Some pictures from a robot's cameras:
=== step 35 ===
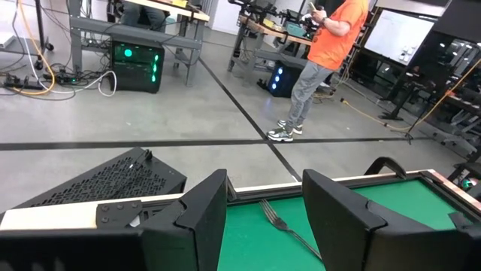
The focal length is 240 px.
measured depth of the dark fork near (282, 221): 0.46m
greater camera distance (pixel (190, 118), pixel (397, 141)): pixel (397, 141)
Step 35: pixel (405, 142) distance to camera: 3.45m
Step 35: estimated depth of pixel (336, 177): 2.22m
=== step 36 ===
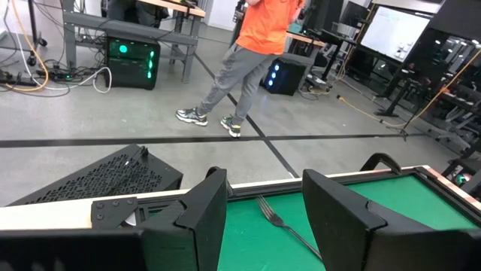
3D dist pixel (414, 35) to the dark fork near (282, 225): 5.49m
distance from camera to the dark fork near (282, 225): 0.45m
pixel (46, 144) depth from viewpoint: 1.54m
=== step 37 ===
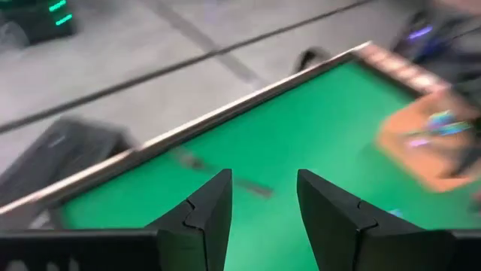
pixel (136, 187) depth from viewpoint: 0.43m
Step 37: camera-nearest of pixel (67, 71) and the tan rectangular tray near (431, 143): the tan rectangular tray near (431, 143)
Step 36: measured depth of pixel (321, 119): 3.27m
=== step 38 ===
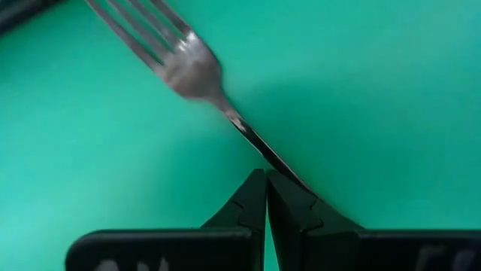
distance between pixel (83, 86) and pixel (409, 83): 0.14m
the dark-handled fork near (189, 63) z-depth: 0.10m
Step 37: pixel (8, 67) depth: 1.84m
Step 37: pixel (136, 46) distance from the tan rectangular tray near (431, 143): 2.30m
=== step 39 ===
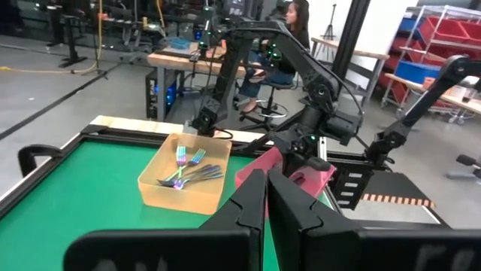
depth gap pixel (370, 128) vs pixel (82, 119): 0.90m
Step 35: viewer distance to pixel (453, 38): 3.49m
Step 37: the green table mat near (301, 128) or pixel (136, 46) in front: the green table mat near (301, 128)
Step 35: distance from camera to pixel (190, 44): 2.59m
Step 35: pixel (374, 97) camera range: 5.14m
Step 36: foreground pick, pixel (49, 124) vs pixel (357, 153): pixel (49, 124)
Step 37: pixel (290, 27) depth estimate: 2.73m
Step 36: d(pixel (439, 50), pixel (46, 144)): 4.97m
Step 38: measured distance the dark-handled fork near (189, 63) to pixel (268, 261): 0.09m
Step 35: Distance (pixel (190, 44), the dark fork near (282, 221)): 2.51m
